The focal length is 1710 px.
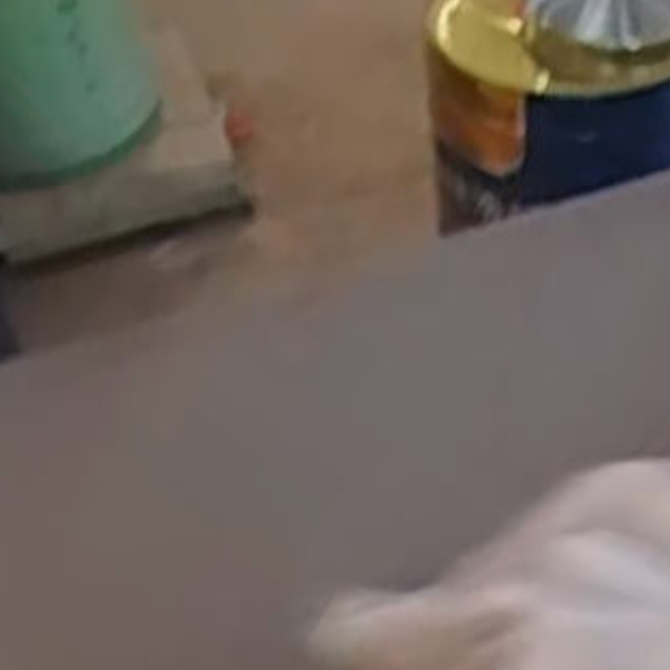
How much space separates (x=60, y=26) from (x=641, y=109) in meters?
0.61

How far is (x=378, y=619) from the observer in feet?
1.81

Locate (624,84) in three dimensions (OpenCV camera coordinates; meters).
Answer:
(0.228, -0.198, 1.339)

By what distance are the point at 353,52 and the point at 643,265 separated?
1.11 metres

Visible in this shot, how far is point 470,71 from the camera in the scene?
1375 mm

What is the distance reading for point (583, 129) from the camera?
1.32m

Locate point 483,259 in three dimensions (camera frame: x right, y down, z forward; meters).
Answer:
(0.076, -0.039, 0.870)

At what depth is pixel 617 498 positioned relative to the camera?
1.956 ft

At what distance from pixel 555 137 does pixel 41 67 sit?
0.58 metres

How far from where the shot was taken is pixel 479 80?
1.37 m

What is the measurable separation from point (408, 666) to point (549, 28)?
878 mm

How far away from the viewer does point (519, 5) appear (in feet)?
4.48

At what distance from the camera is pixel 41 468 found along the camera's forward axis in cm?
77.8

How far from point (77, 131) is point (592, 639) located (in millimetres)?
1279

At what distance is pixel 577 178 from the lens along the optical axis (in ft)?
4.37

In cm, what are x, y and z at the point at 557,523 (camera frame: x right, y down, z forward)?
(7.8, 6.6, 59.6)

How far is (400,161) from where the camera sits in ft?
6.07

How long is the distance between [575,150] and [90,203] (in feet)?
2.38
